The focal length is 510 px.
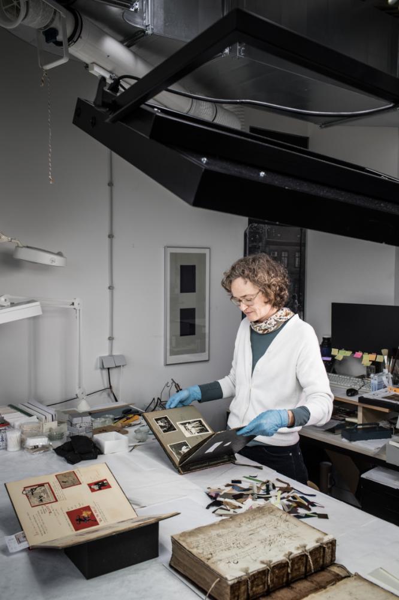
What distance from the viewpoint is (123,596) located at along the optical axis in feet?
3.99

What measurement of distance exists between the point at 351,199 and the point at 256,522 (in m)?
0.89

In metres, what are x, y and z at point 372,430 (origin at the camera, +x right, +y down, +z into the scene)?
(1.06, 0.80, 3.12)

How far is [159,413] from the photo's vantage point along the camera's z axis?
221cm

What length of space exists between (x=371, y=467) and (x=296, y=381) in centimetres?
179

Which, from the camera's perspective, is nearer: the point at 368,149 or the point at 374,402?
the point at 374,402

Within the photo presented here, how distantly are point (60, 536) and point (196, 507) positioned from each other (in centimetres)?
47

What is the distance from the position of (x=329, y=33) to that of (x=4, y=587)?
2369 millimetres

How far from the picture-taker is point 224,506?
5.47 ft

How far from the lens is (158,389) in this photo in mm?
3631

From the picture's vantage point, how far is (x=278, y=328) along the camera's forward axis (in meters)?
2.17

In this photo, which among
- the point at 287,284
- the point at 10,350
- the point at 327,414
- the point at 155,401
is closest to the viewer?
the point at 327,414

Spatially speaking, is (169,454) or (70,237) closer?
(169,454)

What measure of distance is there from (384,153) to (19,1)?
2698mm

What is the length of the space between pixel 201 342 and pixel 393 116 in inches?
78.4

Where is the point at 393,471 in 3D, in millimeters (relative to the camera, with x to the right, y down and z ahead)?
(1032, 911, 2719)

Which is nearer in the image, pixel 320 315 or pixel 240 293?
pixel 240 293

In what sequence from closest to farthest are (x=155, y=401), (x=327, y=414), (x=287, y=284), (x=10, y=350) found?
(x=327, y=414) < (x=287, y=284) < (x=10, y=350) < (x=155, y=401)

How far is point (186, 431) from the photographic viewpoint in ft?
7.05

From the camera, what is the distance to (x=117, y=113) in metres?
1.01

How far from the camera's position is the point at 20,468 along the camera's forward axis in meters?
2.05

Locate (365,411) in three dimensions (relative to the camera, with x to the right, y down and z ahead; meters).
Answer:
(1.05, 0.70, 3.24)

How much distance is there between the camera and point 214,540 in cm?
128
